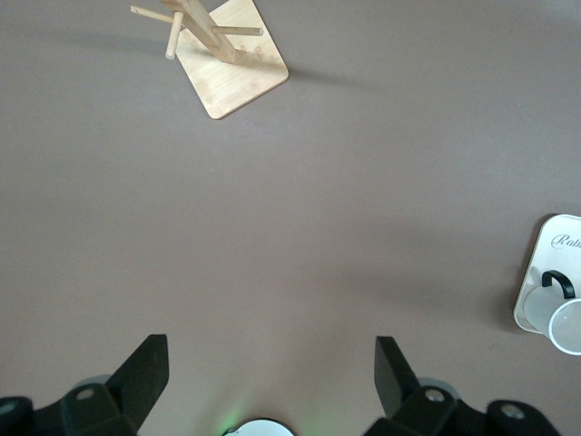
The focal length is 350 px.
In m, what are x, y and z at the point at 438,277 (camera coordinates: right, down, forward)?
(0.269, 0.103, 0.651)

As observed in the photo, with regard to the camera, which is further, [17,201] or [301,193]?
[17,201]

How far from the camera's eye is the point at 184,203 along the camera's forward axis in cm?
67.0

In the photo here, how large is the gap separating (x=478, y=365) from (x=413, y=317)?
6.31 inches

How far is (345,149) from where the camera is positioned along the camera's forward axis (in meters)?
0.629

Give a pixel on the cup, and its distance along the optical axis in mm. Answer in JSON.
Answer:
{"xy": [546, 314], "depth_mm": 578}

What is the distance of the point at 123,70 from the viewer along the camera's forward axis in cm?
64.0

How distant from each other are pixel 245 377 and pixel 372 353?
262mm

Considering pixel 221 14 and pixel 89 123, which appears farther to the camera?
pixel 89 123

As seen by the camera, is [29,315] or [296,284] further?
[29,315]

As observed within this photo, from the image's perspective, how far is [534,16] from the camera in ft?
1.866

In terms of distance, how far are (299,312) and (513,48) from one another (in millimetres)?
594

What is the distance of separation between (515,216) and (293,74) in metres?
0.467

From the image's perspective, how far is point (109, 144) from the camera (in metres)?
0.664

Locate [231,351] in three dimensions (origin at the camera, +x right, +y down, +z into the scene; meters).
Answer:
(-0.124, 0.262, 0.711)

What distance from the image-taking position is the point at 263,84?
0.616 m

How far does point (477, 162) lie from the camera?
24.12 inches

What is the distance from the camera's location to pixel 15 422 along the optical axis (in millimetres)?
94
